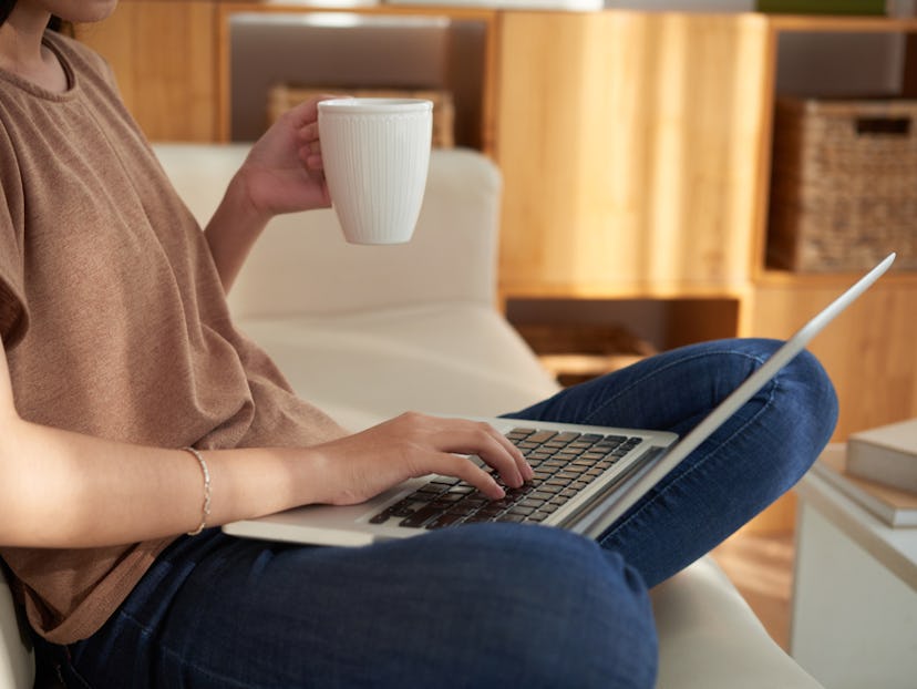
The breadth of the white ceramic mug at pixel (375, 164) is about 7 cm.
The silver laptop at pixel (555, 459) has a depth from the camera of 143 cm.
The z-distance from the camera to the white ceramic mug at pixel (375, 164) is 138 cm.
